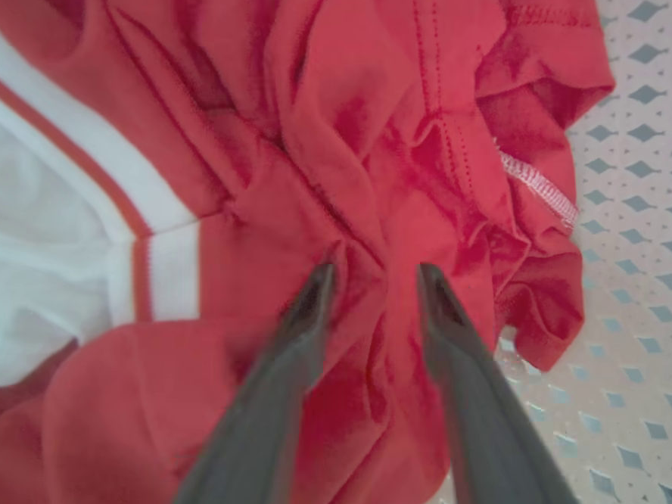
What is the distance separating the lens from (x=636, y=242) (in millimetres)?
107

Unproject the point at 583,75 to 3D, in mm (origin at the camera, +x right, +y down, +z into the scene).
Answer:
(78, -56, 107)

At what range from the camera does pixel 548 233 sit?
0.421 ft

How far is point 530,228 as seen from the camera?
0.418 ft

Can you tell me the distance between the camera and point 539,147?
0.403ft

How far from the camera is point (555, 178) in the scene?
12.2 cm

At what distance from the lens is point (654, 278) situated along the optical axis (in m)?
0.103

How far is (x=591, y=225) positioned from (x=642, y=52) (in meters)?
0.055

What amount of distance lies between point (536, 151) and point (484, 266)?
4.4cm

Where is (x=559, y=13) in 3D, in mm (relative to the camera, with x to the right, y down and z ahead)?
(70, -75, 107)

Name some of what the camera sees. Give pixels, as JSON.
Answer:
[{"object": "red clothing", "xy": [356, 126]}]

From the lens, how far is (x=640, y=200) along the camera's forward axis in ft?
0.338

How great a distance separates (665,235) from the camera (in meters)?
0.098

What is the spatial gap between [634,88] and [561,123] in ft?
0.084

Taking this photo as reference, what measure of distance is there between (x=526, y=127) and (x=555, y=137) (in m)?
0.010
